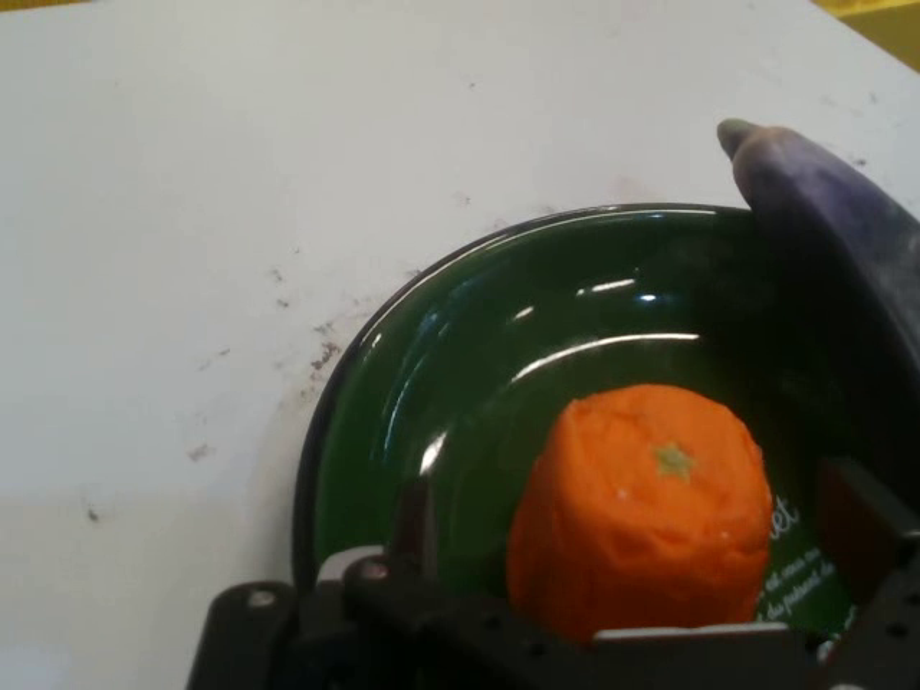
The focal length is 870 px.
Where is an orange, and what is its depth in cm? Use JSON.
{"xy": [640, 508], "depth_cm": 17.7}
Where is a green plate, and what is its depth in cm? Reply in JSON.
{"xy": [360, 431], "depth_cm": 21.7}
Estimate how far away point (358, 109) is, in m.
0.371
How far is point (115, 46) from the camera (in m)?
0.390
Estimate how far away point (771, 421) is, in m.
0.261
